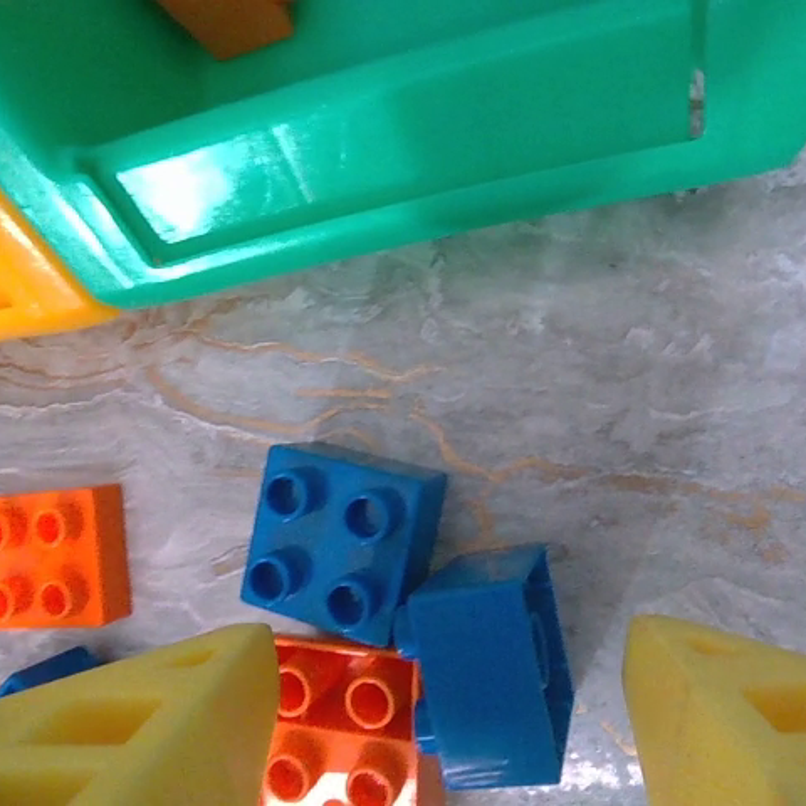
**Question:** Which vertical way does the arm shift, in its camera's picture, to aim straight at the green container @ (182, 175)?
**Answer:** Up from the camera's view.

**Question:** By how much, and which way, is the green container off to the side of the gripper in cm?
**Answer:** About 4.2 cm left, I think.

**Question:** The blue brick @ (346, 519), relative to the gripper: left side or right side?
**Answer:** Left, I think.

